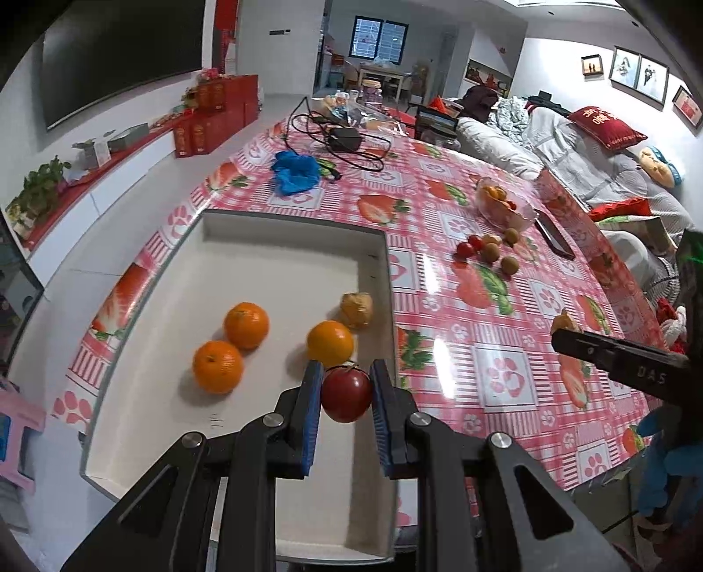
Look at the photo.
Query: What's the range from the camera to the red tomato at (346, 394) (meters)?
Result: 0.105
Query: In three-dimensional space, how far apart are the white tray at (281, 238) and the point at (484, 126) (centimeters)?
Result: 252.6
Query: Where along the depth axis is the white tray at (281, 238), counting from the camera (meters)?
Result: 0.287
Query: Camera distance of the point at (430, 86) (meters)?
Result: 4.205
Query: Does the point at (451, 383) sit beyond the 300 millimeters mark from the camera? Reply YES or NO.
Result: NO
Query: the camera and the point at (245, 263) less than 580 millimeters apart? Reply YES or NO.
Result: YES
